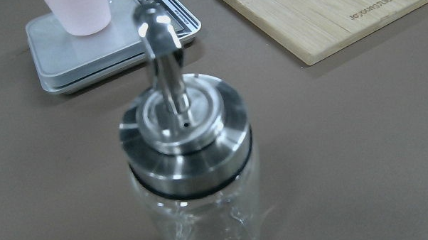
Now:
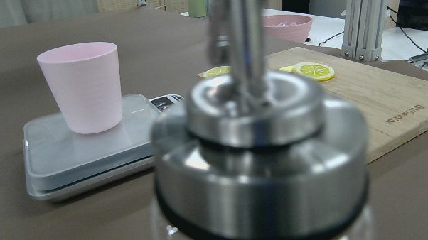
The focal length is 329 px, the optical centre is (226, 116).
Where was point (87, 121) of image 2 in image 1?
[80, 24]
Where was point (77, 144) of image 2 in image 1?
[75, 45]
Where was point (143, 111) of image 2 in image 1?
[130, 10]
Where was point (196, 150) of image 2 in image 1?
moved
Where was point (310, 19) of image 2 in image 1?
out of view
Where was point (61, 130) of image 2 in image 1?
[59, 31]
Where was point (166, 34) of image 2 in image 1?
out of view
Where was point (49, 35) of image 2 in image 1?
out of view
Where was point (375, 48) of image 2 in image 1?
out of view
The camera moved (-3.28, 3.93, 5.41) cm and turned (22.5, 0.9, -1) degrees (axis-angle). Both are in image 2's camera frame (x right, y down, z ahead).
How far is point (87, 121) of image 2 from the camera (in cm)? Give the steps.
Match in image 1: (80, 24)
Lens distortion: small
Corrected for the turn = (80, 24) rotated by (-22.5, -0.9, 1) degrees = (79, 153)
Shift in y = 153 - 121 = 32 px
Pixels from centre = 153 - 116 = 37 px
Depth = (focal length · move down - pixels from centre · move ahead) / shift = (329 · 3.93 - 37 · 5.41) / 32 = (1292.97 - 200.17) / 32 = 1092.8 / 32 = 34.1 cm
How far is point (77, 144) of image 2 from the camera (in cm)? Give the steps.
Match in image 1: (75, 45)
Lens distortion: small
Corrected for the turn = (75, 45) rotated by (-22.5, -0.9, 1) degrees = (70, 173)
Shift in y = 173 - 144 = 29 px
Pixels from centre = 173 - 116 = 57 px
Depth = (focal length · move down - pixels from centre · move ahead) / shift = (329 · 3.93 - 57 · 5.41) / 29 = (1292.97 - 308.37) / 29 = 984.6 / 29 = 34.0 cm
